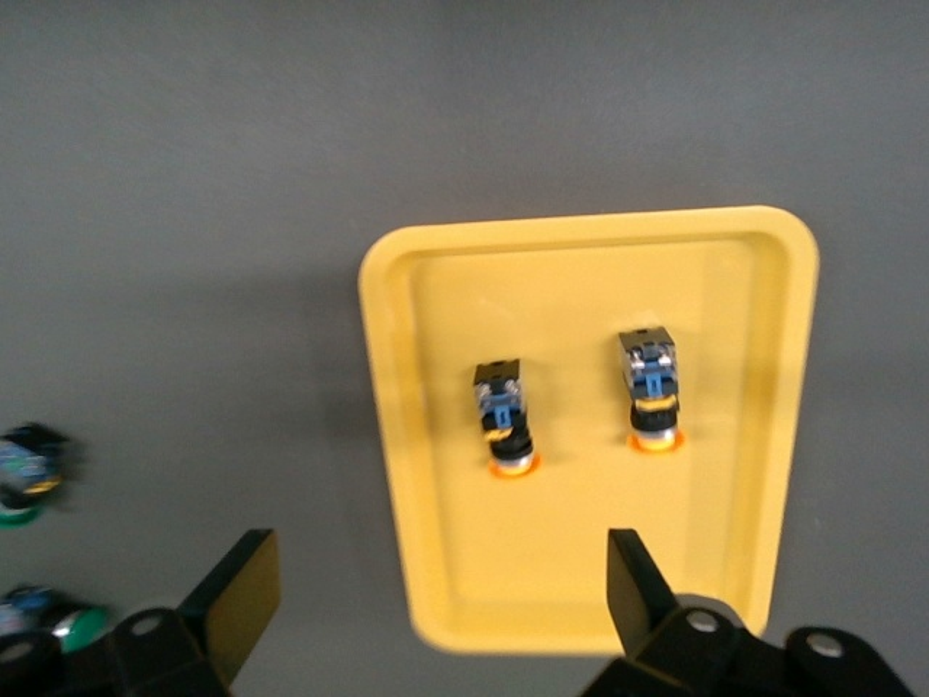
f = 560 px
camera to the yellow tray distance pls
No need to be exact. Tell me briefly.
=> Looks like 45 cm.
